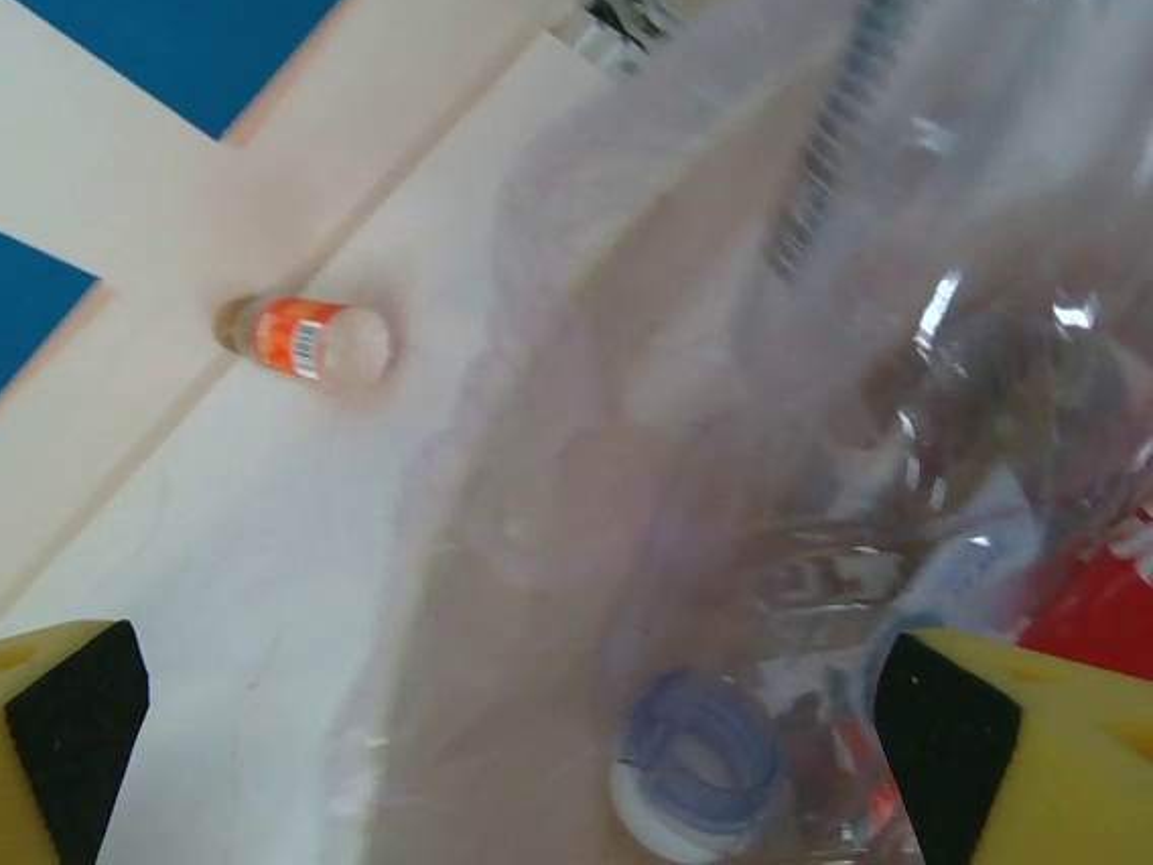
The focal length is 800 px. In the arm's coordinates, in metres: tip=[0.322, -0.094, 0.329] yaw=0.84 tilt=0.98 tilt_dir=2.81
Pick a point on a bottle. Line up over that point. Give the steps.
Bottle: pixel (333, 346)
Going straight down, the gripper lands at: (869, 703)
Gap right in the image ≈ -0.272 m
Gap up in the image ≈ 0.209 m
Image right, in the arm's axes = (cos(yaw), sin(yaw)) = (cos(0.84), sin(0.84)) = (0.667, 0.745)
Image up, in the arm's axes = (-sin(yaw), cos(yaw)) = (-0.745, 0.667)
Move = gap right * image right + gap up * image up = -0.272 * (0.667, 0.745) + 0.209 * (-0.745, 0.667) = (-0.337, -0.063) m
New position = tip + move = (0.322, -0.094) + (-0.337, -0.063) = (-0.015, -0.157) m
Distance to move = sqrt((-0.337)^2 + (-0.063)^2) = 0.343 m
Already lined up (within 0.02 m)? 0.343 >= 0.02, so no
